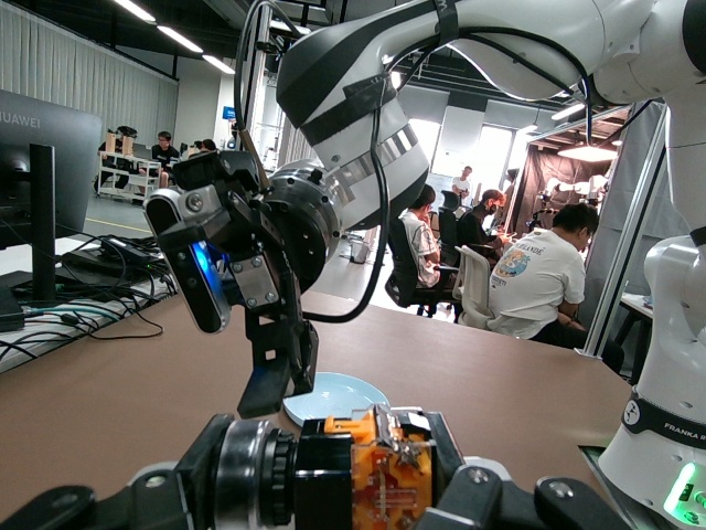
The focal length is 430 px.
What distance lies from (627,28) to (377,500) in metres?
0.490

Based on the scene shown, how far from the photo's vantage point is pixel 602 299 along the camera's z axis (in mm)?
1275

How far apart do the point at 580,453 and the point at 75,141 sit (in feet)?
4.269

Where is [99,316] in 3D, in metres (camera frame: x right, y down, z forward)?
(-0.552, 0.100, 0.913)

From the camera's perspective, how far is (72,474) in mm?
489

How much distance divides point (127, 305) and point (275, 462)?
1010mm

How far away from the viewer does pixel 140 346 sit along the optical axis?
824 millimetres

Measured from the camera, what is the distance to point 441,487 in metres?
0.121

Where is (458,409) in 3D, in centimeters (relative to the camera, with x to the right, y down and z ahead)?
(19.8, 27.1, 83.1)

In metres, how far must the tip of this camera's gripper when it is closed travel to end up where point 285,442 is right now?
0.033

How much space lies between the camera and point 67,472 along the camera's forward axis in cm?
49.1

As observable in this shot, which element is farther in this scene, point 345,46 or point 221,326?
point 345,46

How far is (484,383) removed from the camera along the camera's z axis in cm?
97.6

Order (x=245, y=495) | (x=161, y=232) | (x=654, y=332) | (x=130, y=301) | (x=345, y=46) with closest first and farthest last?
(x=245, y=495) < (x=161, y=232) < (x=345, y=46) < (x=654, y=332) < (x=130, y=301)

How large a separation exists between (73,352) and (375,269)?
64.9cm

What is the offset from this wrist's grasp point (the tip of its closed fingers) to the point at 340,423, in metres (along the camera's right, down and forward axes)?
(0.005, -0.012, -0.024)

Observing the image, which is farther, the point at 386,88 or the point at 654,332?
the point at 654,332

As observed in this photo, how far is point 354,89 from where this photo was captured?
341 mm

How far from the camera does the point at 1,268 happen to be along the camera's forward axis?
101.9 centimetres

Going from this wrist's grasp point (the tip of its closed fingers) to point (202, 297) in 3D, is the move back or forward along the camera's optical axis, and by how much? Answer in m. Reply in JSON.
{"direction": "forward", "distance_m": 0.123}

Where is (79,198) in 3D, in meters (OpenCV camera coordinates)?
(-0.736, -0.191, 1.128)

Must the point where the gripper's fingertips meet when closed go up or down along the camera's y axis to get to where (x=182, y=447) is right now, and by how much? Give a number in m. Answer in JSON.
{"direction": "down", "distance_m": 0.176}

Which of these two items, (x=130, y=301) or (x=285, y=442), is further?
(x=130, y=301)

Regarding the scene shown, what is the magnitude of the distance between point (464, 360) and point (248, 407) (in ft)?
2.885

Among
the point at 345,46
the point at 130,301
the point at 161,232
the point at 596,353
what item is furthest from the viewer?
the point at 596,353

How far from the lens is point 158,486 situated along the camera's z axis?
0.108 meters

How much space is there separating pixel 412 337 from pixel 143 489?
1.108 meters
